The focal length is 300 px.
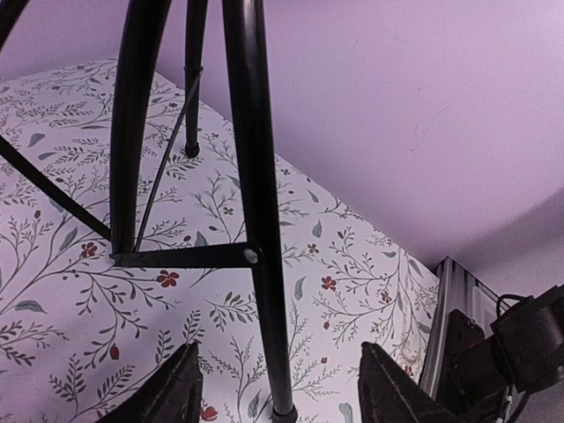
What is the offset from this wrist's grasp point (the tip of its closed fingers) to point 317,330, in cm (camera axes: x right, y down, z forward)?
(3.5, 6.2, 16.6)

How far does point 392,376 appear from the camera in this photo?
6.8 cm

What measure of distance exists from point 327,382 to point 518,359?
17.3 centimetres

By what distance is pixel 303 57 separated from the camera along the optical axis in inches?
16.27

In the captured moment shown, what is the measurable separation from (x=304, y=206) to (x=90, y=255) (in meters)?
0.257

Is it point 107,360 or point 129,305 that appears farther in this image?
point 129,305

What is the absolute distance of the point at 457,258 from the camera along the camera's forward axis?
1.430ft

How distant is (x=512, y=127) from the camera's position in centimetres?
31.1

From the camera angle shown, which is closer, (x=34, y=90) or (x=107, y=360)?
(x=107, y=360)

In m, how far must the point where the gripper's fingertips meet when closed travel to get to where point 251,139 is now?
0.075

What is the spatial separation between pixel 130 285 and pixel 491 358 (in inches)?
13.48

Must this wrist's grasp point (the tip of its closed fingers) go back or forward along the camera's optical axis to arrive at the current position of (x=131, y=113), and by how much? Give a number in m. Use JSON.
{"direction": "forward", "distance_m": 0.042}

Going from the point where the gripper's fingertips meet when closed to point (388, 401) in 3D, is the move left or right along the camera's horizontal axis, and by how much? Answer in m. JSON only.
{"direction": "right", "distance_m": 0.030}

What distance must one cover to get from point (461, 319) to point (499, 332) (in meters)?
0.136

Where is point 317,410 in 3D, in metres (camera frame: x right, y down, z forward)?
(0.031, 0.163, 0.203)

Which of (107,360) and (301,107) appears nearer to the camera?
(107,360)

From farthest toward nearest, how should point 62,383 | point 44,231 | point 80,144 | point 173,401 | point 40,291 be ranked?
point 80,144, point 44,231, point 40,291, point 62,383, point 173,401

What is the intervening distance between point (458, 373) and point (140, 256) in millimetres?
324

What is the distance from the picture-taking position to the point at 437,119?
36.3 centimetres

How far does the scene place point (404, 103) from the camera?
1.233 feet

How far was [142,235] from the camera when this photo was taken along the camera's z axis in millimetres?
245

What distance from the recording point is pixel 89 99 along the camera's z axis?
0.368 meters

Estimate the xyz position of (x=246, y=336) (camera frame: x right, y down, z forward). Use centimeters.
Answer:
(-2.7, 10.6, 23.1)

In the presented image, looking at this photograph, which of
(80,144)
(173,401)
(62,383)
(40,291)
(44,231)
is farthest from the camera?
(80,144)

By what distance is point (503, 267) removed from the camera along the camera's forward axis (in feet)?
1.307

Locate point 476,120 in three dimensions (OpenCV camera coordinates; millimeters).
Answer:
(266, -118, 335)

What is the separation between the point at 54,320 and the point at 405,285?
0.376m
